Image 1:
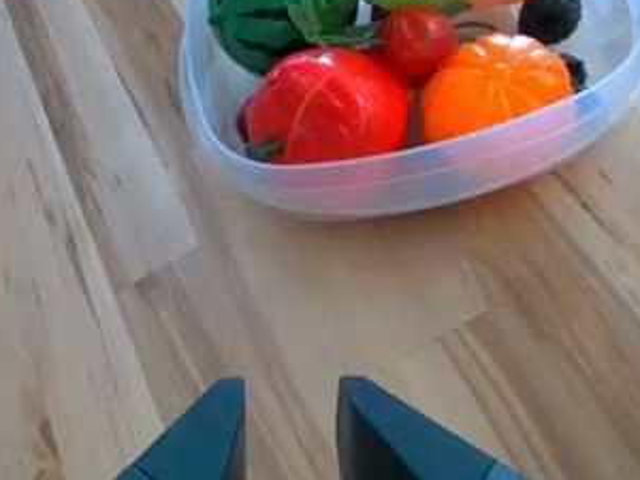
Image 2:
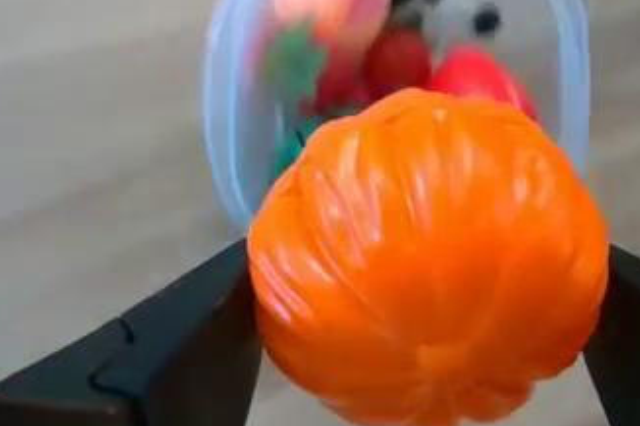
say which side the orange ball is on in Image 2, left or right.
right
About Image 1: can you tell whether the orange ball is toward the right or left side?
right
